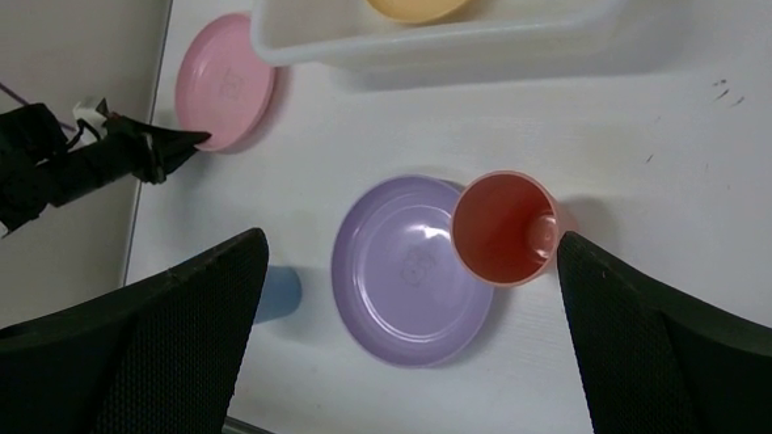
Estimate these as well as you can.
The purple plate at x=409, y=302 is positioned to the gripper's left.
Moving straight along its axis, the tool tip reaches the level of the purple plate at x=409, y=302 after 17cm.
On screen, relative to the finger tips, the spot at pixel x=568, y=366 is lower.
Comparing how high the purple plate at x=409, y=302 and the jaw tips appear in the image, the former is lower.
